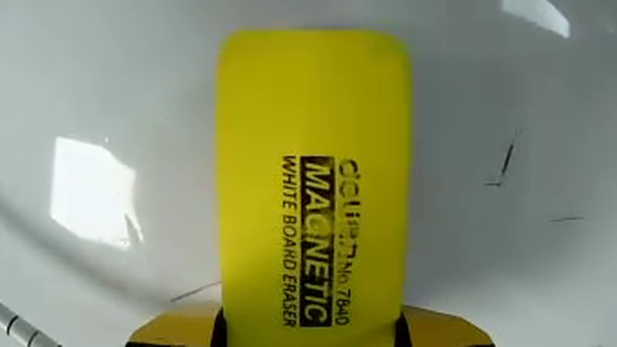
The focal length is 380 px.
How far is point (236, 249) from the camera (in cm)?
8.7
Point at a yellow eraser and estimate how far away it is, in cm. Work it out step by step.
Position in the image: (311, 100)
Opposite edges: (220, 221), (405, 221)
Size in the image = 405 - 220 = 185 px
Actual size ~ 4.4 cm
Distance = focal length * actual size / size in the image = 380 * 4.4 / 185 = 9.0 cm
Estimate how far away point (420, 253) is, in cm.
13.6
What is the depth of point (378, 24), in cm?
13.1
